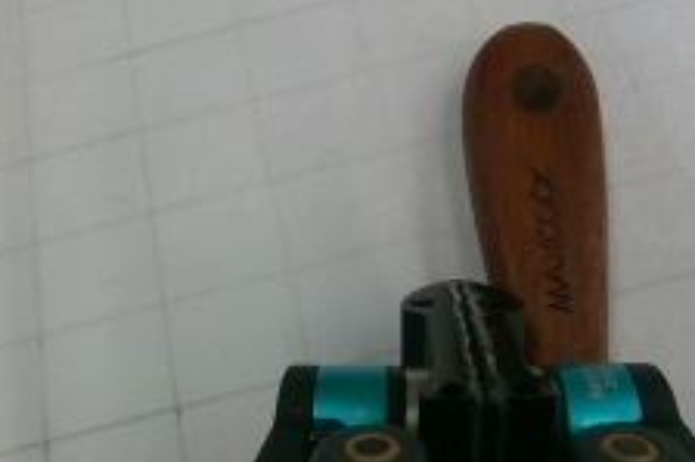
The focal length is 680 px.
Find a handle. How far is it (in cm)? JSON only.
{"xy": [532, 125], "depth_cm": 11.3}
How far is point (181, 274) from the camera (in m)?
0.123
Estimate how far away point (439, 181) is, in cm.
12.5
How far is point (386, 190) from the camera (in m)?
0.126
